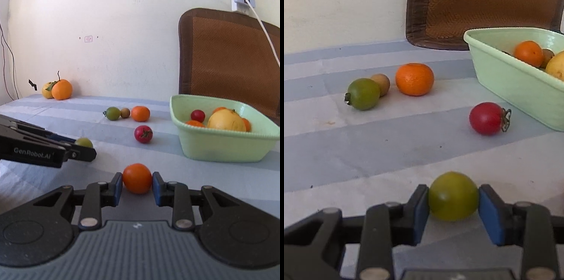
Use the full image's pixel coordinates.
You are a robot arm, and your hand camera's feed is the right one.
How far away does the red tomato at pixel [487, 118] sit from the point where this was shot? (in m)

approximately 0.22 meters

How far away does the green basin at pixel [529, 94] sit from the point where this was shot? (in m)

approximately 0.25 meters

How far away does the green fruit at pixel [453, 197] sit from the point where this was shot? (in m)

approximately 0.14 meters

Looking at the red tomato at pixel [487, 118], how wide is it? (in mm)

approximately 34 millimeters

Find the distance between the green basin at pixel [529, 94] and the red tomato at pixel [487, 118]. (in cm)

approximately 6 centimeters

